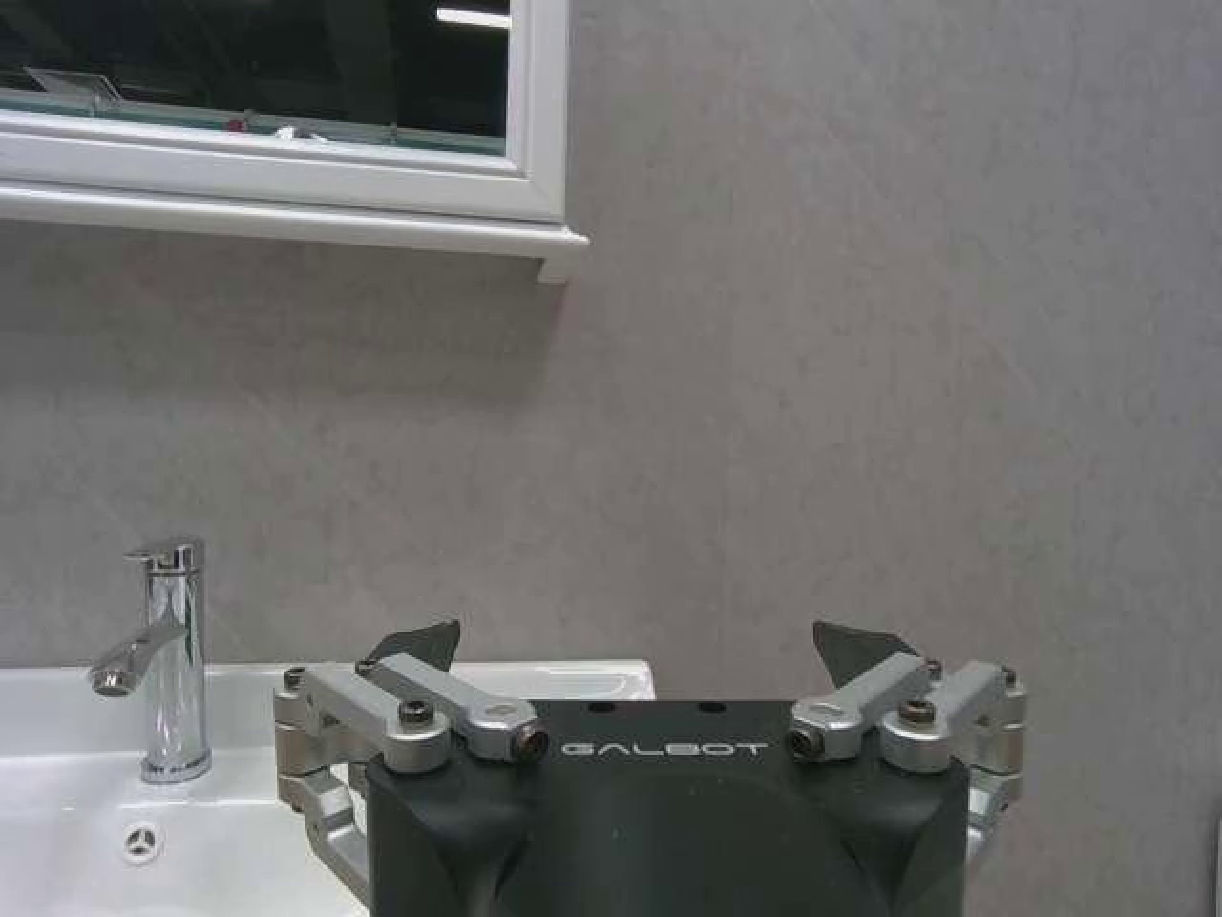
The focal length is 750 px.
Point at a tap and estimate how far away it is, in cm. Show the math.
Position in the image: (163, 654)
Endpoints: (144, 548), (150, 782)
Size in the image = sqrt((150 - 144)**2 + (782 - 548)**2) = 234 px
True size ~ 18.6 cm
Depth = focal length * true size / size in the image = 750 * 18.6 / 234 = 59.6 cm
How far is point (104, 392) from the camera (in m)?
0.639
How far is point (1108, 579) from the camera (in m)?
0.816
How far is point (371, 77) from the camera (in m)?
0.606
